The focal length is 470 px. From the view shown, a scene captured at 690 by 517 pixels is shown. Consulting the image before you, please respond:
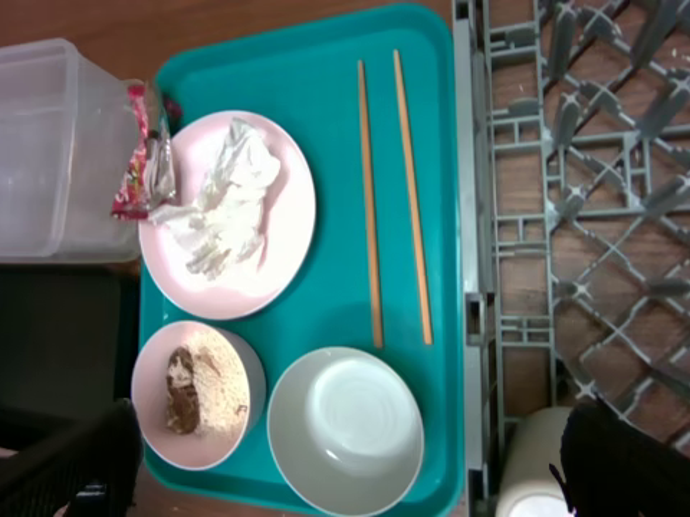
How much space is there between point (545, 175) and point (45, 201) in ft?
1.711

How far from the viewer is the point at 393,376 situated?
0.353 meters

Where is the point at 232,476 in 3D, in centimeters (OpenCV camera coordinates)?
(-10.0, 19.3, 41.4)

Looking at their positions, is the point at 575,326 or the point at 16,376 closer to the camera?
the point at 575,326

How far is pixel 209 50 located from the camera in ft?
1.437

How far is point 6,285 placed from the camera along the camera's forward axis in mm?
540

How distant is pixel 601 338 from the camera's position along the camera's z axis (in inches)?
12.20

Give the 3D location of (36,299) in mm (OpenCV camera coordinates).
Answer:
(-343, 46, 519)

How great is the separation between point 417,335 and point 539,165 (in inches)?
6.05

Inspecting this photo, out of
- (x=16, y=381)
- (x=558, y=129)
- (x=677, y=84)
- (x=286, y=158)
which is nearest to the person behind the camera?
(x=677, y=84)

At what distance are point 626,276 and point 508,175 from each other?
10.4 centimetres

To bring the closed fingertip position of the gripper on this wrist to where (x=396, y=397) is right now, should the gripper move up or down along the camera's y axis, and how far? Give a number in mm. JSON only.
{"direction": "down", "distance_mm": 71}

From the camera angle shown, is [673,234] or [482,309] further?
[673,234]

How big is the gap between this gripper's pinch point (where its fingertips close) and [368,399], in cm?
28.4

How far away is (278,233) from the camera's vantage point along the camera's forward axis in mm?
406

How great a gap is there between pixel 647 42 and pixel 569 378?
222 mm

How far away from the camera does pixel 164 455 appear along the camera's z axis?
391 millimetres

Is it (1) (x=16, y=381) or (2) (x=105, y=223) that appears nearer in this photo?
(2) (x=105, y=223)

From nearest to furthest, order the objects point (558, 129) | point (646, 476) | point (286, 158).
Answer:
point (646, 476) → point (558, 129) → point (286, 158)

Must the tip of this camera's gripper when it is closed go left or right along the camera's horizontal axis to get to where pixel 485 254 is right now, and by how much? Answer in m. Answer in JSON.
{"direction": "right", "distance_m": 0.085}

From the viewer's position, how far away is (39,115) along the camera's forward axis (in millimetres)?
540

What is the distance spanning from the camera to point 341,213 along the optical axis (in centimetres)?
39.2

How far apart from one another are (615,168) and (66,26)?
1.945 ft

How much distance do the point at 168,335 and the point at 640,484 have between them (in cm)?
39.2

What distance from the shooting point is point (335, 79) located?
40.1cm

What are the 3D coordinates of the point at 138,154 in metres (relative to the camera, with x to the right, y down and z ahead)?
(-0.193, -0.098, 0.437)

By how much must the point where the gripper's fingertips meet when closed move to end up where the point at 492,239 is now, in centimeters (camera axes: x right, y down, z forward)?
(10.5, -4.8, 23.7)
